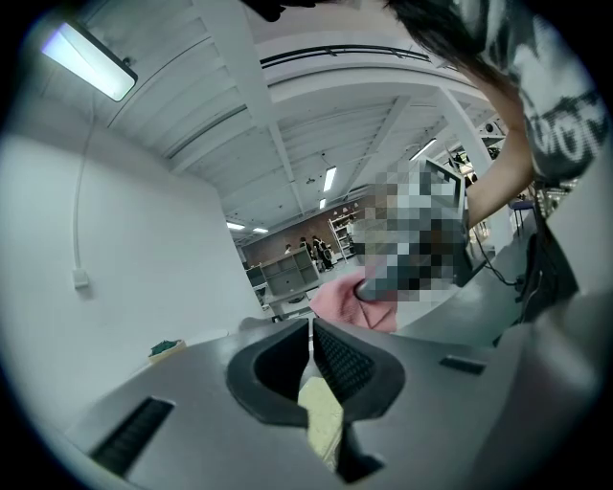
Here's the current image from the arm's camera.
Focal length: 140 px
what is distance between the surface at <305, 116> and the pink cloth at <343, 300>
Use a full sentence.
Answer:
In the real scene, the surface at <305, 116> and the pink cloth at <343, 300> are separated by 2.27 m, point to point.
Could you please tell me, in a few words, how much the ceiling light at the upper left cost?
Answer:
Can't tell from the photo.
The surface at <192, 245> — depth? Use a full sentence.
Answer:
The z-distance from the camera to the surface at <192, 245> is 1.28 m.
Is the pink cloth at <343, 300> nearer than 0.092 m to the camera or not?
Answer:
no
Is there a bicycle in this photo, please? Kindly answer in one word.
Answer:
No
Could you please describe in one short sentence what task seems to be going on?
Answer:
Someone seems to be handling a cloth at a table with a hand-held gripper.
